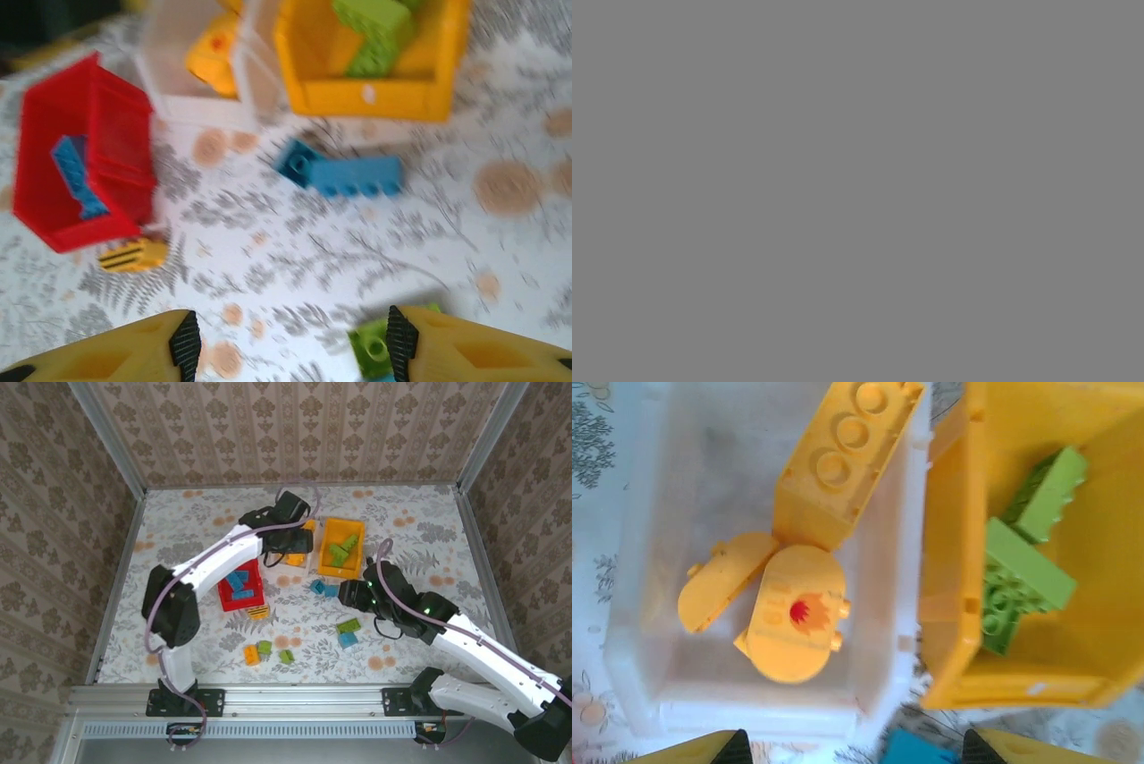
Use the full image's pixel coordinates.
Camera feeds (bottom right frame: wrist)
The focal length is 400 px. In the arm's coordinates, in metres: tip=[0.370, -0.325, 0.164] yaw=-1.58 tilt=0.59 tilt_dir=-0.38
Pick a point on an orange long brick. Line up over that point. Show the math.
Orange long brick: at (848, 449)
Going straight down, the gripper lands at: (806, 692)
Offset right in the picture ~ 0.008 m
Offset up in the picture ~ 0.095 m
Picture right, in the arm's axes = (cos(yaw), sin(yaw)) = (cos(-1.58), sin(-1.58)) = (-0.009, -1.000)
Picture up, in the arm's axes = (-sin(yaw), cos(yaw)) = (1.000, -0.009)
Move = offset right * picture right + offset up * picture up = 0.008 * (-0.009, -1.000) + 0.095 * (1.000, -0.009) = (0.095, -0.009) m
Goal = tip + move = (0.370, -0.325) + (0.095, -0.009) = (0.465, -0.334) m
Length of the move = sqrt(0.095**2 + (-0.009)**2) = 0.095 m
Lined up to begin with (within 0.02 m)? 0.095 >= 0.02, so no
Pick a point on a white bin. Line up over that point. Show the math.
White bin: at (643, 695)
Going straight down, the gripper lands at: (806, 692)
Offset right in the picture ~ -0.070 m
Offset up in the picture ~ 0.004 m
Picture right, in the arm's axes = (cos(yaw), sin(yaw)) = (cos(-1.58), sin(-1.58)) = (-0.009, -1.000)
Picture up, in the arm's axes = (-sin(yaw), cos(yaw)) = (1.000, -0.009)
Move = offset right * picture right + offset up * picture up = -0.070 * (-0.009, -1.000) + 0.004 * (1.000, -0.009) = (0.005, 0.070) m
Goal = tip + move = (0.370, -0.325) + (0.005, 0.070) = (0.375, -0.255) m
Length of the move = sqrt(0.005**2 + 0.070**2) = 0.070 m
Lined up to begin with (within 0.02 m)? 0.070 >= 0.02, so no
